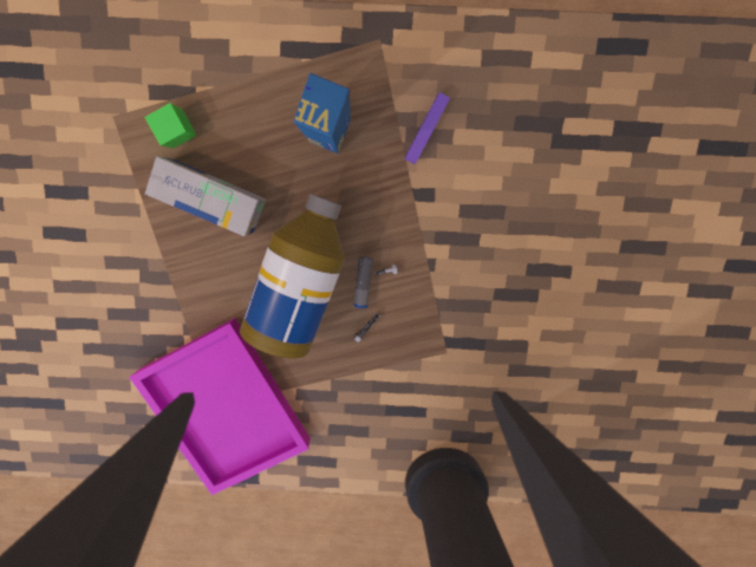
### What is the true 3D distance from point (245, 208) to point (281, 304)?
9 cm

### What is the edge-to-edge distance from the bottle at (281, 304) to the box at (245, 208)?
2 cm

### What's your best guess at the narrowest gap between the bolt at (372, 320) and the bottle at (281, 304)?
4 cm

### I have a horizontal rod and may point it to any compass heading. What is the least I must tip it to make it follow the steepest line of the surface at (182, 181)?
0 deg

